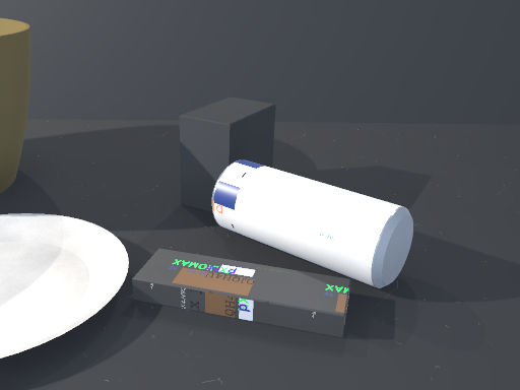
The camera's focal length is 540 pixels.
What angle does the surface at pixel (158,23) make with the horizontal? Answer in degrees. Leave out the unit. 90
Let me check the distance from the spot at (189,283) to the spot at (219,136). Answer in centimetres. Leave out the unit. 13.6
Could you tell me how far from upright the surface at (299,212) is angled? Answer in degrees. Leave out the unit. 33
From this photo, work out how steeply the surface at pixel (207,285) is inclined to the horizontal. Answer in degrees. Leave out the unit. 2
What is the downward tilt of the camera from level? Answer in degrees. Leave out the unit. 23
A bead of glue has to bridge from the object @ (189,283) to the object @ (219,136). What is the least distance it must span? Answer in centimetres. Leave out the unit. 8.8
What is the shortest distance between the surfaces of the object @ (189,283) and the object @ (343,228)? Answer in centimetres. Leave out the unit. 0.8
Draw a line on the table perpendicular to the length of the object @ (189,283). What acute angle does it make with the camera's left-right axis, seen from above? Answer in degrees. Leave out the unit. 77
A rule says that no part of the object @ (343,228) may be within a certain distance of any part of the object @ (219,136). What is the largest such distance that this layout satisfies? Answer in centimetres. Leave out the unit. 1.0
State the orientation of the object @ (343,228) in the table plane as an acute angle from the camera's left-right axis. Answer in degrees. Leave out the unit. 37
